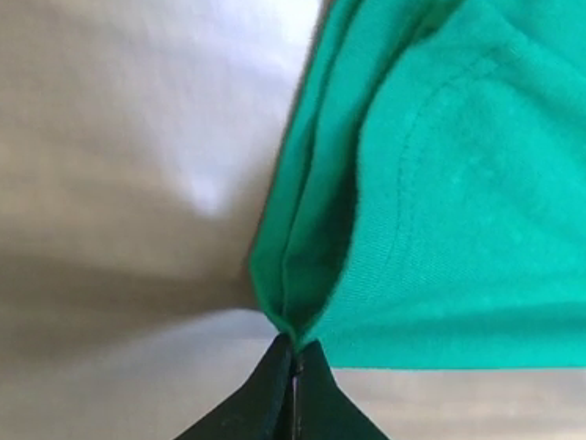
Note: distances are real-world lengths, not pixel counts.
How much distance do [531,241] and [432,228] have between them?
0.04 m

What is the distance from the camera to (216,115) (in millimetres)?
141

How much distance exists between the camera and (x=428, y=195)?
0.560 feet

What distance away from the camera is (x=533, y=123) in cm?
18.0

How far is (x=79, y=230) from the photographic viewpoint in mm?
136

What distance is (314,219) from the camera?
0.16 metres

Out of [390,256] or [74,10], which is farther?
[390,256]

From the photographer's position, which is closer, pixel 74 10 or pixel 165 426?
pixel 74 10

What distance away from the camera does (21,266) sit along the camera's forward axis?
13.4cm

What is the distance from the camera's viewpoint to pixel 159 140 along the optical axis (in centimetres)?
13.7

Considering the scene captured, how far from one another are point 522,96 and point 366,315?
0.08m

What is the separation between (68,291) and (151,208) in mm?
27

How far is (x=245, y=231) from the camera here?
155 mm

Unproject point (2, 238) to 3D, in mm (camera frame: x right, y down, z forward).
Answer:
(-60, 4, 130)

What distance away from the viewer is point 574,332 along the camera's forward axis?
9.04 inches

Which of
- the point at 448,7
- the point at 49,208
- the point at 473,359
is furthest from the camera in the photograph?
the point at 473,359

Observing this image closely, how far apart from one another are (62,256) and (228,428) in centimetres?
6.8

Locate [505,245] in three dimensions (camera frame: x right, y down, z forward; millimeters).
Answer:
(67, 8, 191)

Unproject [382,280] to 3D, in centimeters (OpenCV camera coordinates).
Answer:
(2.5, 1.7, 17.0)

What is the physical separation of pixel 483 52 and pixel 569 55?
0.103ft

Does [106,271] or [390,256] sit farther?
[390,256]

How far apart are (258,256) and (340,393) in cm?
6.0

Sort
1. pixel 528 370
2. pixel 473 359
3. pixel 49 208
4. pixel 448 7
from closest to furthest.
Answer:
1. pixel 49 208
2. pixel 448 7
3. pixel 473 359
4. pixel 528 370
